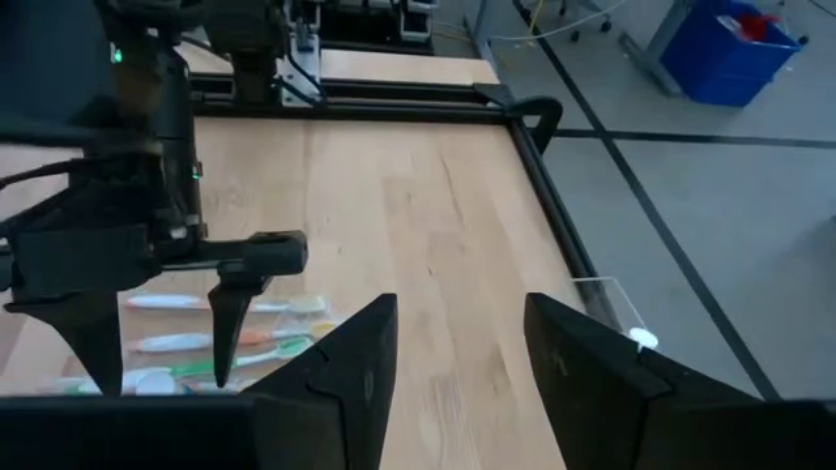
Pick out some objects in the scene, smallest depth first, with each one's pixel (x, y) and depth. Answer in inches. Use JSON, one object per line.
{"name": "toothbrush", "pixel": [302, 304], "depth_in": 16.2}
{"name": "blue bin", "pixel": [711, 64], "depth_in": 95.2}

